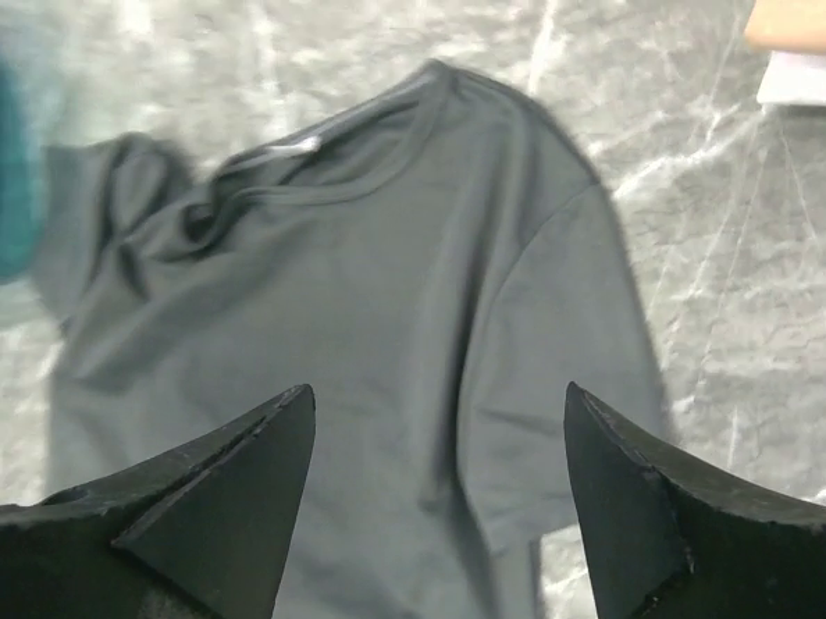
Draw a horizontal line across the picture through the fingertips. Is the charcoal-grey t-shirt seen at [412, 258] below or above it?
above
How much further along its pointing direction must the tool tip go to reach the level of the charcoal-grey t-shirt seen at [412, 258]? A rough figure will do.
17 cm
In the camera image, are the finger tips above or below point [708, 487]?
above
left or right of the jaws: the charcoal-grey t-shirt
left
